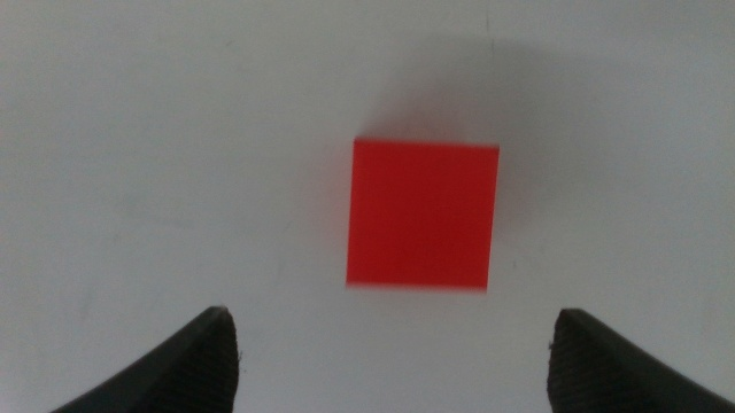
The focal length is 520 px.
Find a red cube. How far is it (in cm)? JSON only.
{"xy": [422, 204], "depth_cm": 17.1}
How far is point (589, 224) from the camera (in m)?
0.232
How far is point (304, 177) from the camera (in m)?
0.223
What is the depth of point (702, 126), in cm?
22.8
